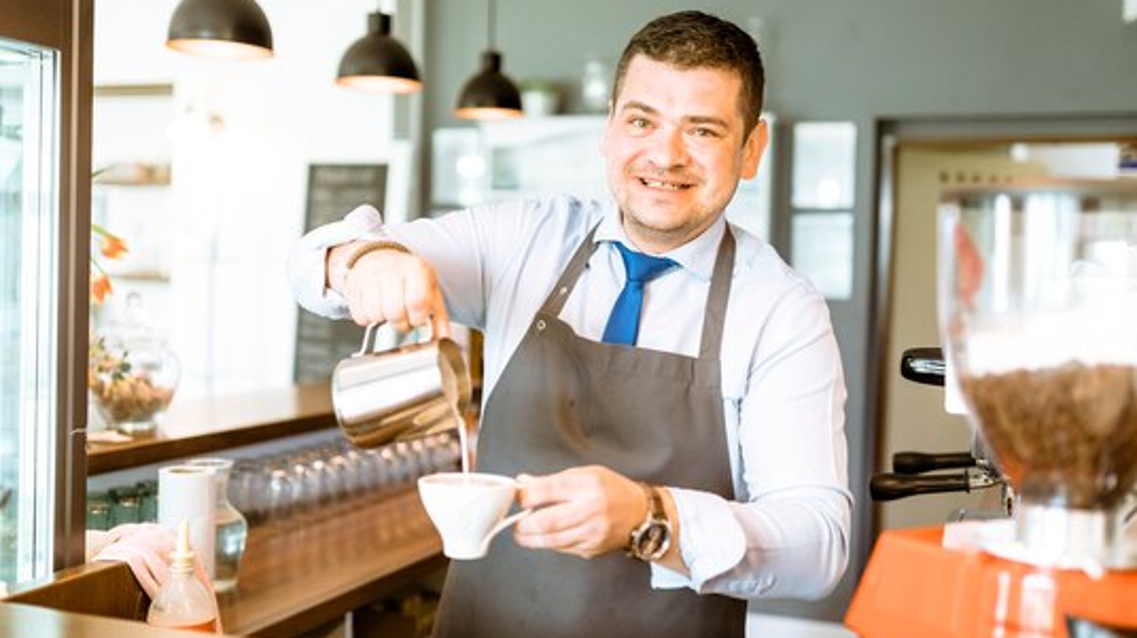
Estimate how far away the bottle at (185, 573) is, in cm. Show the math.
Opposite edges: (184, 521), (184, 630)
Real span ≈ 14.1 cm
Span in pixels = 630 - 521 = 109 px
Focal length ≈ 1180 px
Distance from the camera = focal length × real span / span in pixels = 1180 × 14.1 / 109 = 152.6 cm
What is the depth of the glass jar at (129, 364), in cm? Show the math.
Opposite edges: (132, 292), (132, 437)
Real span ≈ 38.8 cm
Span in pixels = 437 - 292 = 145 px
Distance from the camera = focal length × real span / span in pixels = 1180 × 38.8 / 145 = 315.8 cm
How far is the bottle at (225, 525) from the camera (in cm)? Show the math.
Opposite edges: (205, 458), (235, 588)
Real span ≈ 28.1 cm
Span in pixels = √((235 - 205)² + (588 - 458)²) = 133 px
Distance from the camera = focal length × real span / span in pixels = 1180 × 28.1 / 133 = 249.3 cm
